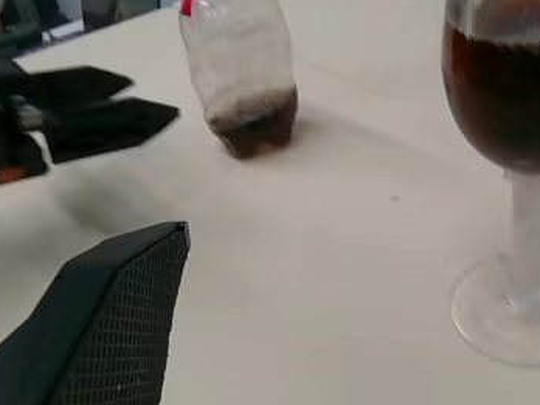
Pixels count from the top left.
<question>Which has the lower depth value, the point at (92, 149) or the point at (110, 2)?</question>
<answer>the point at (92, 149)</answer>
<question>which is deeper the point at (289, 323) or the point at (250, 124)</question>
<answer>the point at (250, 124)</answer>
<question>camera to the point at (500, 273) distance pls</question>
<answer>around 29.6 centimetres</answer>
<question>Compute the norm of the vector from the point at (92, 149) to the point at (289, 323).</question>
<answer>around 17.5 centimetres</answer>
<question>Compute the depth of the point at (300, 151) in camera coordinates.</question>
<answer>around 43.2 centimetres</answer>
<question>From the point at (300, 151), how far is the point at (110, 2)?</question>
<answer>around 64.2 centimetres</answer>
